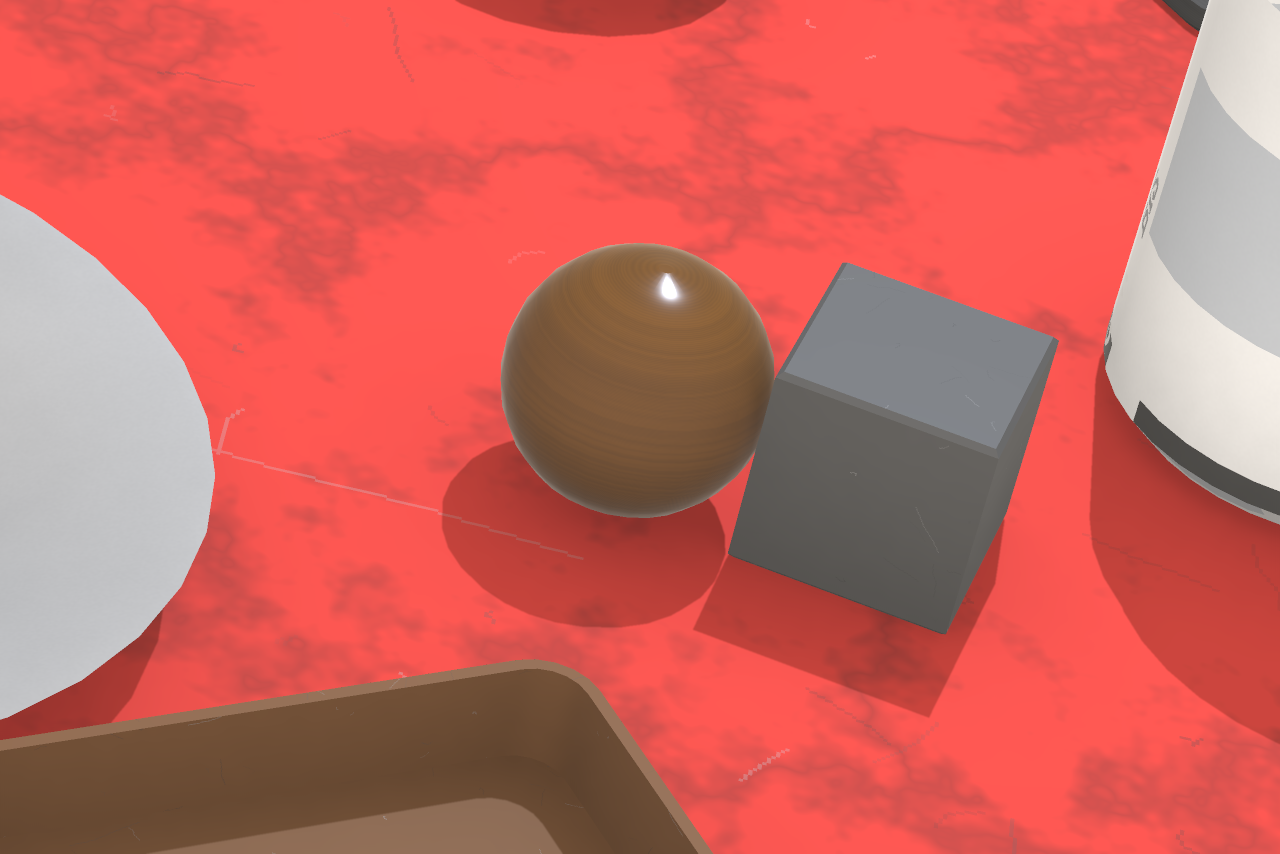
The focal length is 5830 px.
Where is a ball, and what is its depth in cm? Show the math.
Pixel: (637, 380)
Edge pixels: (599, 511), (671, 247)
Size in pixels = √((671 − 599)² + (511 − 247)²) = 274 px
Real size ≈ 4.9 cm
Distance from the camera = focal length × real size / size in pixels = 5830 × 4.9 / 274 = 104.3 cm
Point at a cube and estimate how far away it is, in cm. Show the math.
Pixel: (892, 447)
Edge pixels: (837, 594), (944, 297)
Size in pixels = √((944 − 837)² + (594 − 297)²) = 316 px
Real size ≈ 5.8 cm
Distance from the camera = focal length × real size / size in pixels = 5830 × 5.8 / 316 = 107.0 cm
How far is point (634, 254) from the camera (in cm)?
105.3
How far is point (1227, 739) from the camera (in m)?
1.06
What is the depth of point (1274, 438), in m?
1.10
